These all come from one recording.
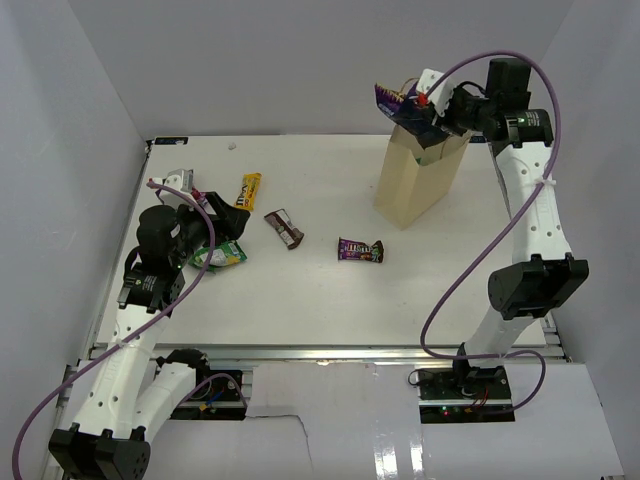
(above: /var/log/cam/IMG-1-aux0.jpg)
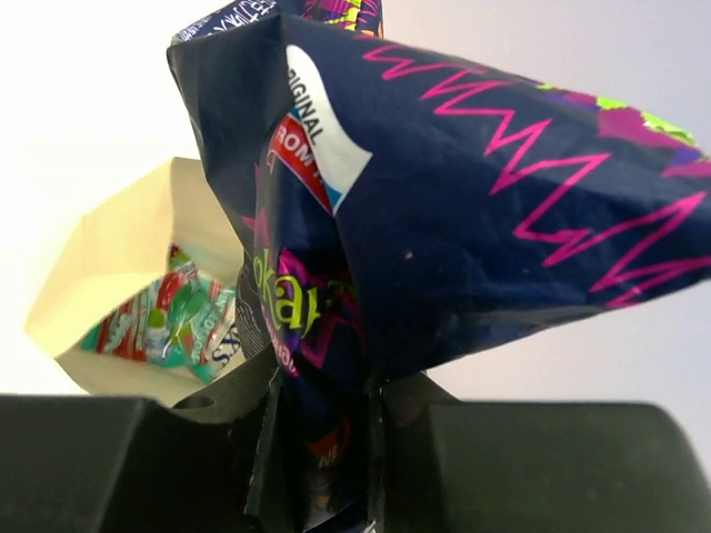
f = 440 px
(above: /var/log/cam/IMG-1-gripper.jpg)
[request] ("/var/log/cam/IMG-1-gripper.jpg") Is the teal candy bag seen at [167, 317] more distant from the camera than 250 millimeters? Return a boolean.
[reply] true
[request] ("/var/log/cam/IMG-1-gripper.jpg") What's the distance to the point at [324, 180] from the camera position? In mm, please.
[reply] 68 millimeters
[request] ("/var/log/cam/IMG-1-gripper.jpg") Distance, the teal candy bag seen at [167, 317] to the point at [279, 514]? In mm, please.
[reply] 369 millimeters
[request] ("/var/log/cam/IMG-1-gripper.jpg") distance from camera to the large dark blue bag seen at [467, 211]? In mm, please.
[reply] 62 millimeters
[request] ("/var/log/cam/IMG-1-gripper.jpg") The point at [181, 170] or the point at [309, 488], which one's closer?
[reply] the point at [309, 488]
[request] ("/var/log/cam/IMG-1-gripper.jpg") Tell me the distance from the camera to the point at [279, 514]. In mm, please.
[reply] 76 millimeters
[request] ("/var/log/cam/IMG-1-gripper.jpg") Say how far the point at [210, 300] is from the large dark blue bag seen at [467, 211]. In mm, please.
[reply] 389 millimeters
